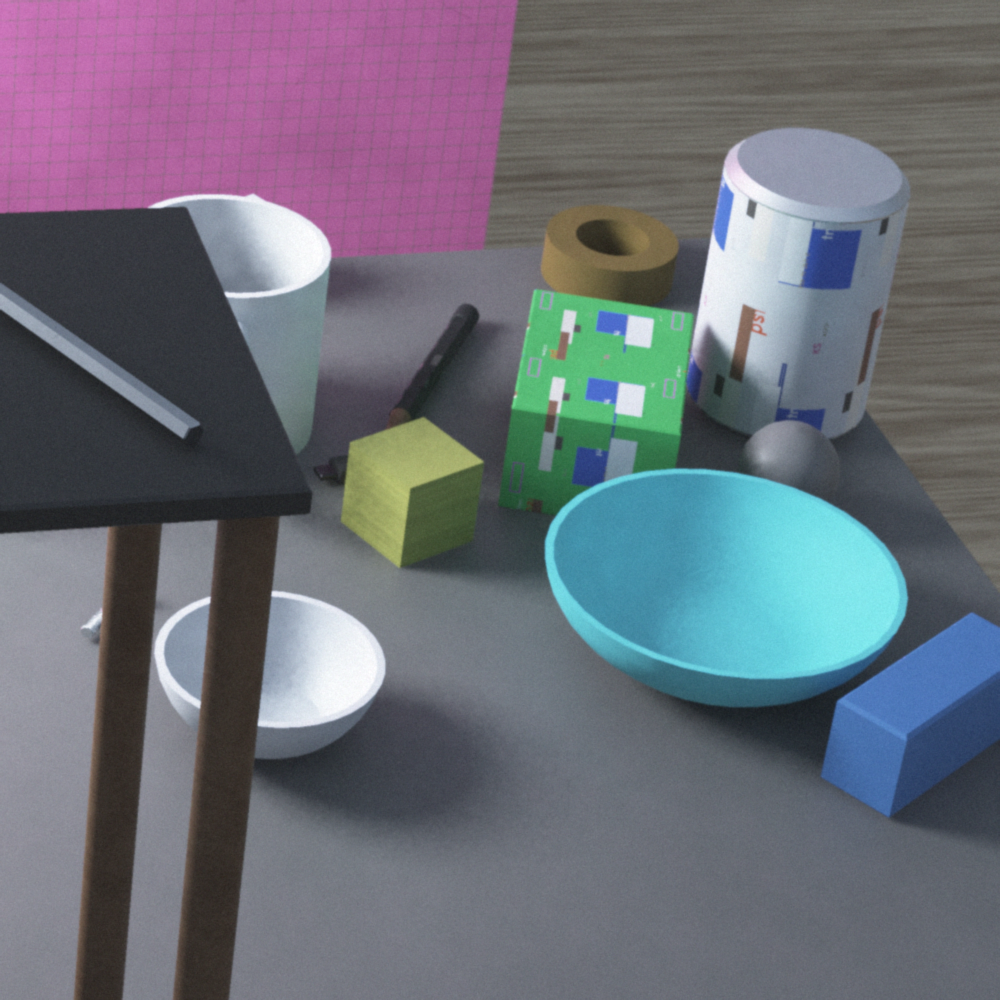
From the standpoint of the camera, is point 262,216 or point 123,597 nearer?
point 123,597

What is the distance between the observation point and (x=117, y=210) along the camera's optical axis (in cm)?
91.5

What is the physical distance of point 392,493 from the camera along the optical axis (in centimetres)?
129.4

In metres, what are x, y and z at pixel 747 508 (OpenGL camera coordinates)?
(0.094, -0.003, -1.321)

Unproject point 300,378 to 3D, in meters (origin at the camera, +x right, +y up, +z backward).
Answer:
(-0.077, 0.047, -1.338)

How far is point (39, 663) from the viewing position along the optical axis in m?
1.23

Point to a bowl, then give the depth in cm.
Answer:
(300, 674), 122.8 cm

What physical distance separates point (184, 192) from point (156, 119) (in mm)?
48

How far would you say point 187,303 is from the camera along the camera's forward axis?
88.0cm

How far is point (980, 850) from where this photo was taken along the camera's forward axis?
1.20 metres

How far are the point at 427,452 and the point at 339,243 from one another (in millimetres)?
602

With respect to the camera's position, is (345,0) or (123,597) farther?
(345,0)

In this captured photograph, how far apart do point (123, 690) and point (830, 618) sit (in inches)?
15.26

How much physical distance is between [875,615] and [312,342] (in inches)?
9.46

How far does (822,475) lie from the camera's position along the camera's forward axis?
1.34 meters

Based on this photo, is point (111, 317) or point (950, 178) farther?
point (950, 178)

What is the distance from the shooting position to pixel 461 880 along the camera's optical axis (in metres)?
1.16

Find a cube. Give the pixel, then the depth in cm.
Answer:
(411,492), 128.6 cm

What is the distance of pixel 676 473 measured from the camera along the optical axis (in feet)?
4.32
